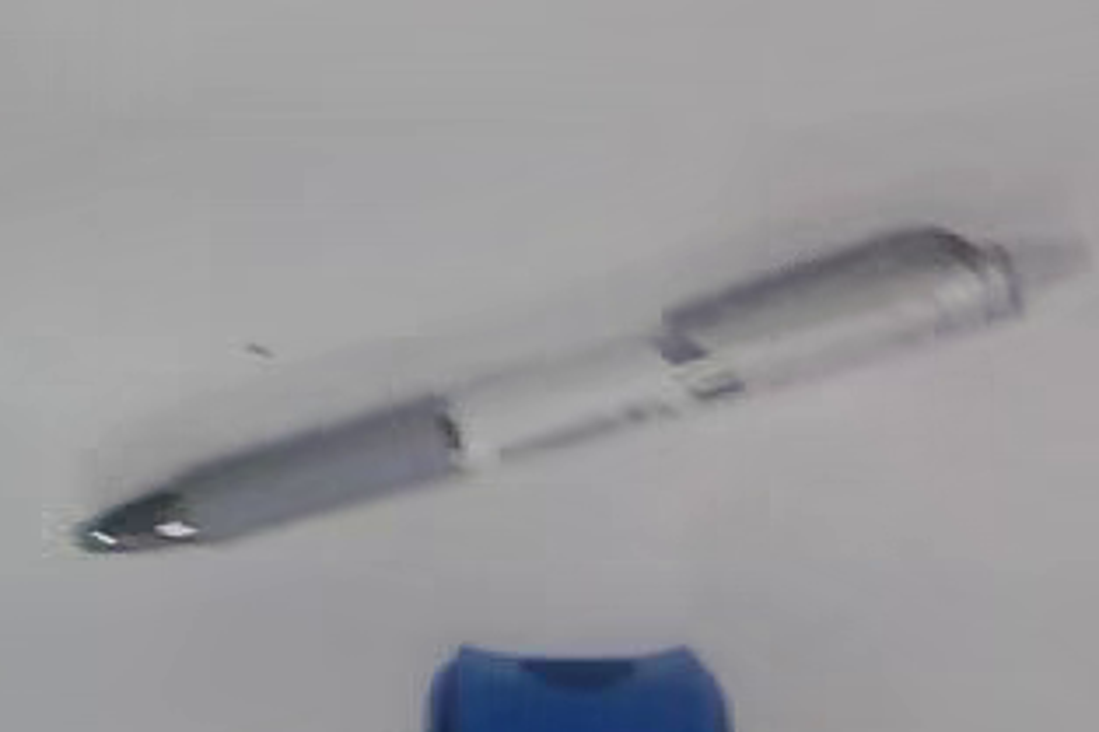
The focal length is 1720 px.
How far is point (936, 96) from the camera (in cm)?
24.8
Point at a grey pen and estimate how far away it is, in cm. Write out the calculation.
Location: (876, 295)
Opposite edges: (79, 532), (1063, 242)
Apparent span = √((1063 - 79)² + (532 - 242)²) = 1026 px
True span ≈ 14.6 cm
Depth = focal length · true span / apparent span = 1720 · 14.6 / 1026 = 24.5 cm
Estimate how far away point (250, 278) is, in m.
0.243
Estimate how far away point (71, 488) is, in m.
0.244
